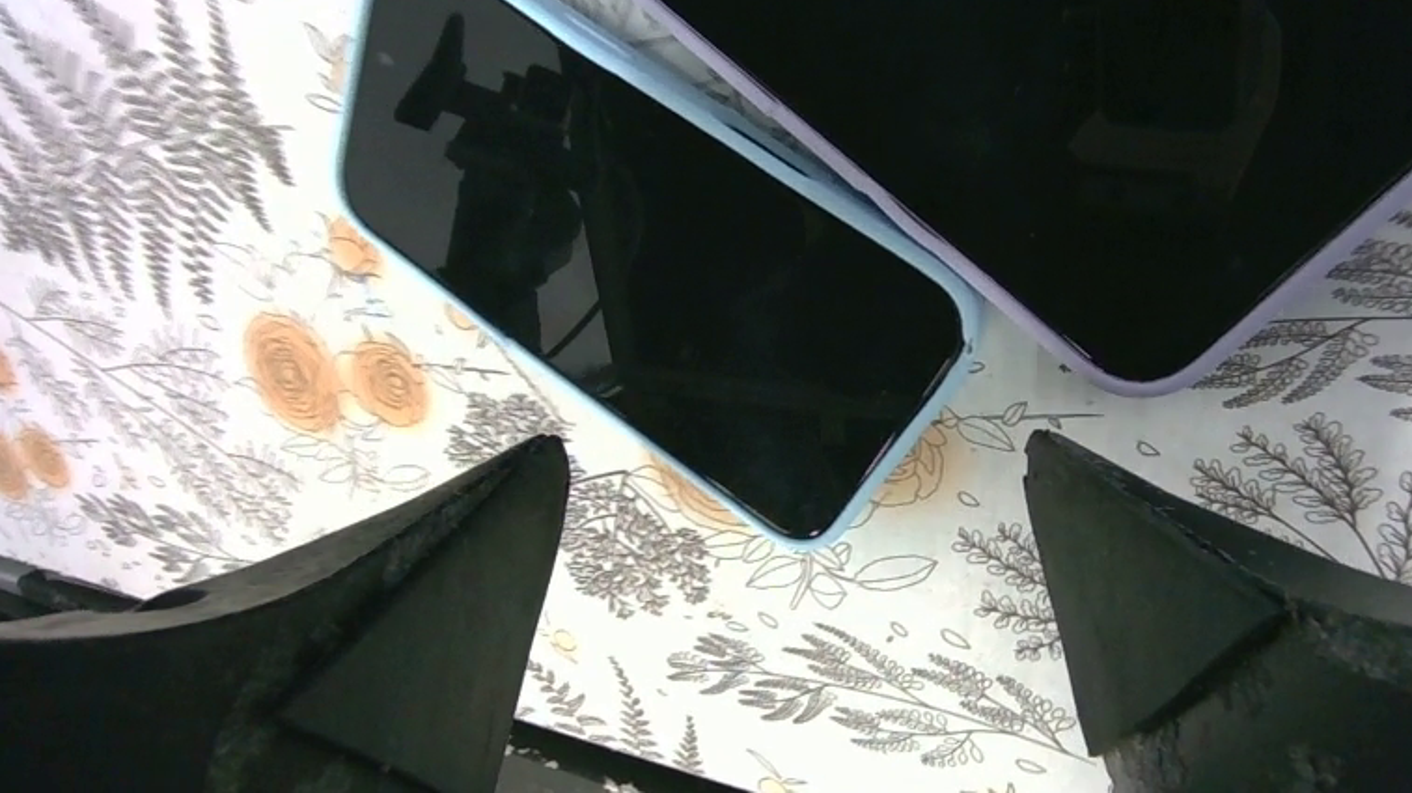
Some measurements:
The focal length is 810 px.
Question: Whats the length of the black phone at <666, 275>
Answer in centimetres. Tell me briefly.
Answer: Looks like 14.7 cm.

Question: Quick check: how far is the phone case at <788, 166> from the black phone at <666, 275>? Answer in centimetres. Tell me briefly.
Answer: Around 3.6 cm.

